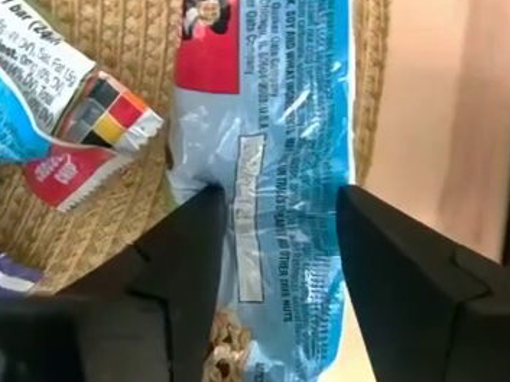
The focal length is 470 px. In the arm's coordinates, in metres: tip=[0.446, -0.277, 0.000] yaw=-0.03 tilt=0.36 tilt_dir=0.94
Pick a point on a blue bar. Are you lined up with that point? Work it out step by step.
Blue bar: at (265, 125)
Spot straight below the gripper: (282, 209)
Offset right in the picture ≈ -0.008 m
Offset up in the picture ≈ 0.021 m
Picture right, in the arm's axes = (cos(yaw), sin(yaw)) = (cos(-0.03), sin(-0.03)) = (1.000, -0.030)
Picture up, in the arm's axes = (-sin(yaw), cos(yaw)) = (0.030, 1.000)
Move = offset right × picture right + offset up × picture up = -0.008 × (1.000, -0.030) + 0.021 × (0.030, 1.000) = (-0.007, 0.021) m
Target = tip + move = (0.446, -0.277) + (-0.007, 0.021) = (0.439, -0.256) m
Distance to move = √((-0.007)² + 0.021²) = 0.022 m
Lined up (within 0.02 m)? 0.022 ≥ 0.02, so no
